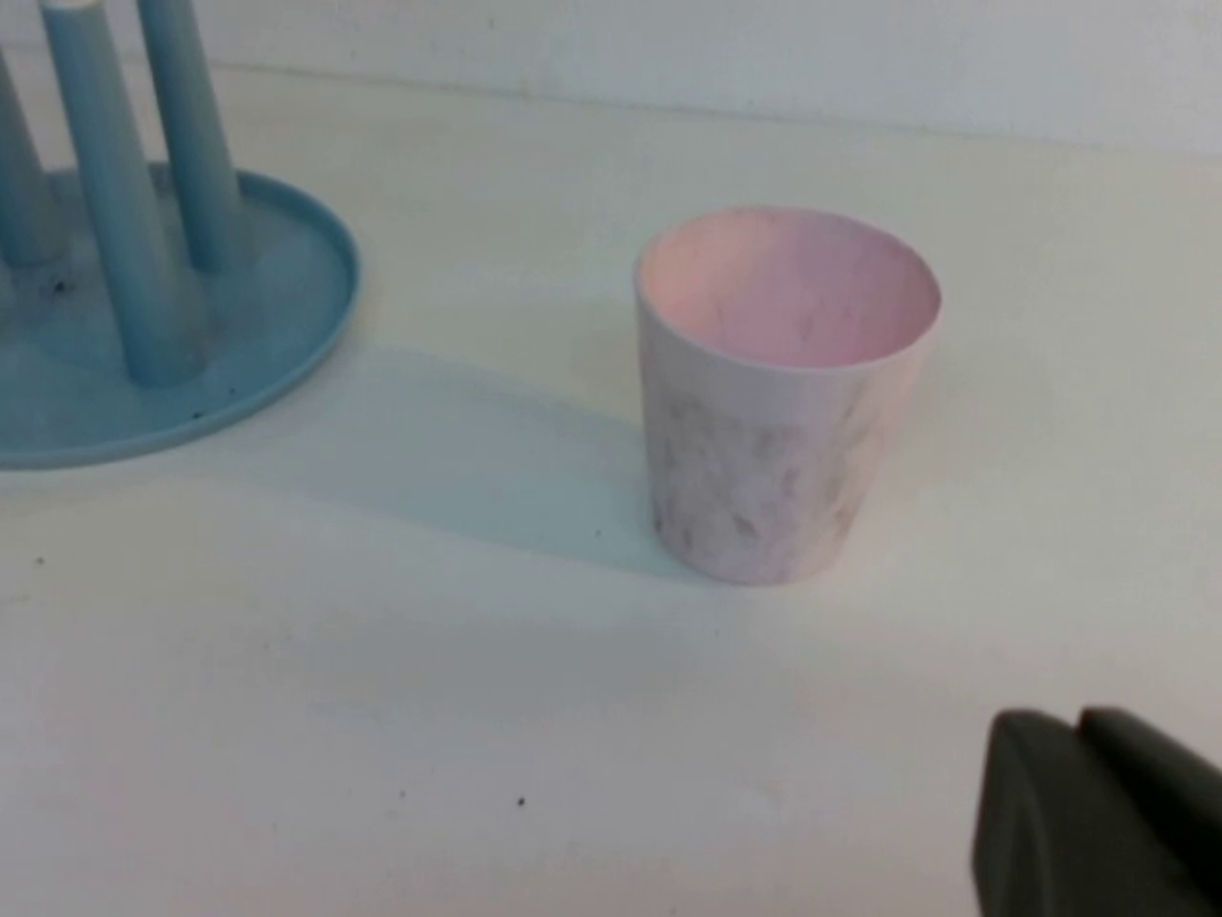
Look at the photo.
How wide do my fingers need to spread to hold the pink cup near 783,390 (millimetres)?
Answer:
70 millimetres
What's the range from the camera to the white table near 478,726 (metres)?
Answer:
0.301 metres
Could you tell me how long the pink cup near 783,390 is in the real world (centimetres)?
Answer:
10.7 centimetres
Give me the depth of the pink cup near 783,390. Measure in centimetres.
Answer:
28.0 centimetres
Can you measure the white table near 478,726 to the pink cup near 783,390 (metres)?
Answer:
0.118 metres
